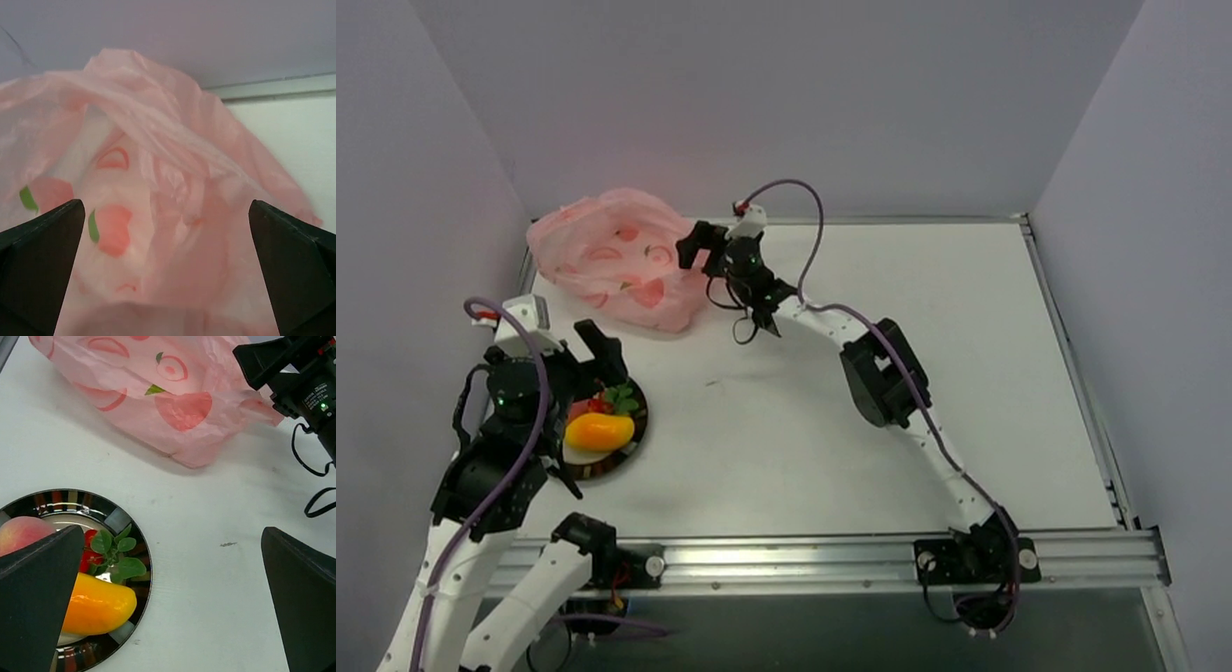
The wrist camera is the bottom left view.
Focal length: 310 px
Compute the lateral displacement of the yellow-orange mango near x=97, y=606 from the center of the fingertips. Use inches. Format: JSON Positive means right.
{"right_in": -3.4}
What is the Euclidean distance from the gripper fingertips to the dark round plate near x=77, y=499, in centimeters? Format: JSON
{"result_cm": 29.1}
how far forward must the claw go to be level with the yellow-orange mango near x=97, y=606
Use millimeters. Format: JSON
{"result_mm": 34}
